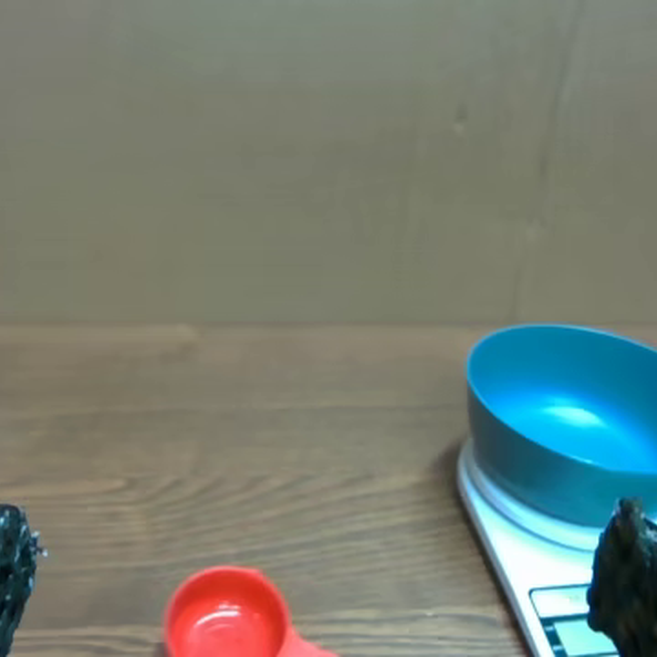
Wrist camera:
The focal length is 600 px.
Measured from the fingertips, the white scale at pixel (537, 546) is 0.32 m away.
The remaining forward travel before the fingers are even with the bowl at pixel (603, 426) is 0.30 m.
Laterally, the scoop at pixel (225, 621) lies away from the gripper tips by 0.05 m to the left.
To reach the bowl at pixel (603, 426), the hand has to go right.
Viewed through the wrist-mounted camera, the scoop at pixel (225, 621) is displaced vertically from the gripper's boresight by 0.21 m down.
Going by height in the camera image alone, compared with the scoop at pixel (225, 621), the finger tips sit higher.
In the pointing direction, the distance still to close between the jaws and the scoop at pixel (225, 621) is 0.15 m.
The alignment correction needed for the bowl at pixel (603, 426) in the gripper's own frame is 0.21 m to the right and 0.19 m down.
